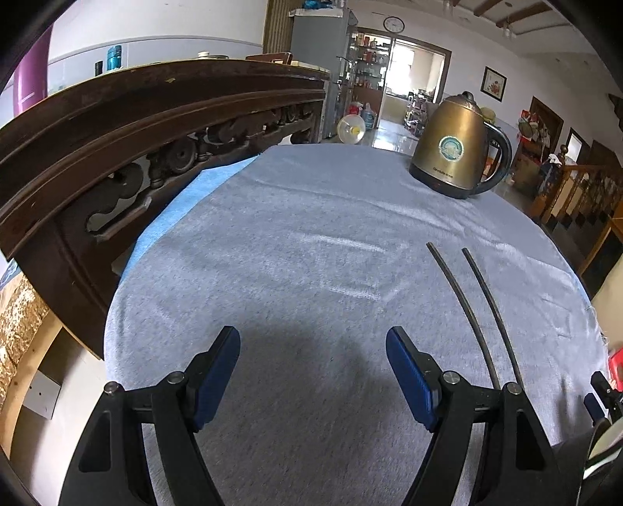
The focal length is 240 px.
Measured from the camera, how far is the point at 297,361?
0.543 feet

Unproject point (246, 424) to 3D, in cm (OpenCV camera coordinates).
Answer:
(-4.2, 10.3, 12.7)

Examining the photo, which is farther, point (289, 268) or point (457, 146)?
point (457, 146)

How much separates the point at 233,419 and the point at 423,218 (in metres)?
0.348

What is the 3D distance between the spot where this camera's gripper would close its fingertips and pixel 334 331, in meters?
0.062

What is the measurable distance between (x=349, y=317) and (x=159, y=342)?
159 mm

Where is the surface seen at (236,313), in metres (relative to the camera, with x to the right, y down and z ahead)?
(-0.061, 0.038, 0.187)

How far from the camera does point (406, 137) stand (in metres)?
3.596

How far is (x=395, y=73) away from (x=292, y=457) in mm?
5112

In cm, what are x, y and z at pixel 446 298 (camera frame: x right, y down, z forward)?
(14.3, 3.3, 22.3)

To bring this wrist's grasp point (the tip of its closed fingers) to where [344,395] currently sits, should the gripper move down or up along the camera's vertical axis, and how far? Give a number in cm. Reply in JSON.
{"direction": "down", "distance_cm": 5.5}

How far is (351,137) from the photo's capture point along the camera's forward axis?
2256 millimetres

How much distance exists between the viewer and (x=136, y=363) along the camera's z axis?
5.44 inches

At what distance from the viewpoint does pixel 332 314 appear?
19.8cm

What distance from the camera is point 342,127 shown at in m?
2.196

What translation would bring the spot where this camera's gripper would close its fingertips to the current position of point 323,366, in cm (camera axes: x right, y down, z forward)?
(0.9, 3.8, 3.4)

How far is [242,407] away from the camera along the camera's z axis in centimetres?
13.6

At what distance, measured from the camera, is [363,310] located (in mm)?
204

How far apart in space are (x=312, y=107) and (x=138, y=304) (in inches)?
31.57

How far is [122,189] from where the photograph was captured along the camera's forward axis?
210 mm

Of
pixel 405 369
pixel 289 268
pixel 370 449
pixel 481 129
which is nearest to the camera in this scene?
pixel 405 369

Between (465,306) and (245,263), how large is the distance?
9.24 inches

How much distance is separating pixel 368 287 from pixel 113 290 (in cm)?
31.6

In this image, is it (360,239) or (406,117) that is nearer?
(360,239)

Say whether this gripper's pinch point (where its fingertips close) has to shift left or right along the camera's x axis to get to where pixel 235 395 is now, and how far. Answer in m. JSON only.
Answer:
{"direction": "left", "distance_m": 0.051}

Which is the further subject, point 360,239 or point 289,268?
point 360,239

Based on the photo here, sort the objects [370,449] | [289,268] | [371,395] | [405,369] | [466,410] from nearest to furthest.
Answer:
[466,410], [405,369], [370,449], [371,395], [289,268]
